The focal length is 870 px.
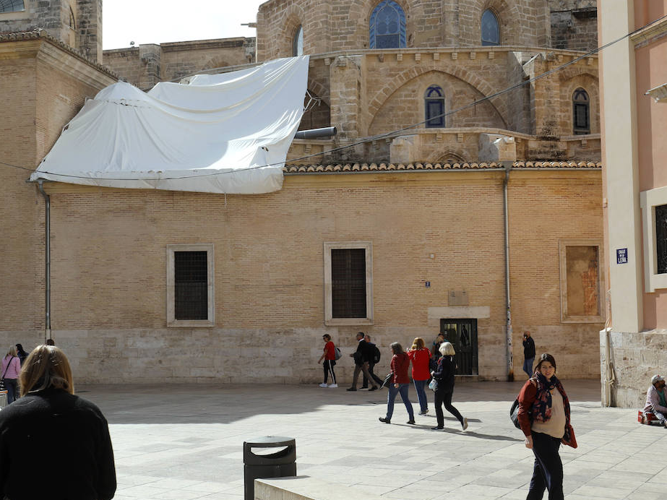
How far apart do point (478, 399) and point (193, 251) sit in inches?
323

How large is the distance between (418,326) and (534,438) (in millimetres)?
13887

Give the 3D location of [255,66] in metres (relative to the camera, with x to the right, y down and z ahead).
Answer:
(-2.66, -6.26, 29.54)

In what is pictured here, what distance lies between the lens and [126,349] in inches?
833

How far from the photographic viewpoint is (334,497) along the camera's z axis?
5338 mm

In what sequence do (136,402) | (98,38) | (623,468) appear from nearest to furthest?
(623,468), (136,402), (98,38)

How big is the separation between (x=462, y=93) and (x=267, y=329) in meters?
11.2

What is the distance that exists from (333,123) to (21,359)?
12771 mm

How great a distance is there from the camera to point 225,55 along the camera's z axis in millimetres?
36999

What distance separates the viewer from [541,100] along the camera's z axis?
25774mm

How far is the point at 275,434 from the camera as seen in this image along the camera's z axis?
12395mm

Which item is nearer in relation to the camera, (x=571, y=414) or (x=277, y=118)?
(x=571, y=414)

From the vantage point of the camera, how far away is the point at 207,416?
14.5 metres

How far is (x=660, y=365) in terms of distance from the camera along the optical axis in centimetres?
1328

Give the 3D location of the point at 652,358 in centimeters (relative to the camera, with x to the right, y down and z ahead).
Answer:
(488, 167, 1346)

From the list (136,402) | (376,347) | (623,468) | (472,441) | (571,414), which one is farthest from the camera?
(376,347)

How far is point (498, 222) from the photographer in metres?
21.0

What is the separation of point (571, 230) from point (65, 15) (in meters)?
17.0

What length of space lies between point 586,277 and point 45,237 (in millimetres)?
13328

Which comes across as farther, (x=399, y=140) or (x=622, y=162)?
(x=399, y=140)

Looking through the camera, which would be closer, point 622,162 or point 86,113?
point 622,162

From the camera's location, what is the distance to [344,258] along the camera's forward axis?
836 inches

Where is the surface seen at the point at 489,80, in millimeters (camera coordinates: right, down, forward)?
(4912, -5339, 27587)
